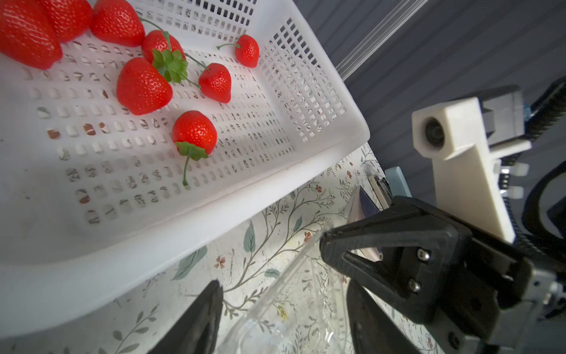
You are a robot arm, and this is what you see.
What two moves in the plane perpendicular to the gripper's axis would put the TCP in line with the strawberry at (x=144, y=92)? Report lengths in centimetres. Left: 11.2cm and up: 7.2cm
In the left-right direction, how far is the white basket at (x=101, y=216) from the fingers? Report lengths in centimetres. Left: 12.9cm
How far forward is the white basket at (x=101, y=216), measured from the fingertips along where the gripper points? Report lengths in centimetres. 5.1cm
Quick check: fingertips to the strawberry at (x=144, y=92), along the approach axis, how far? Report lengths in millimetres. 111mm
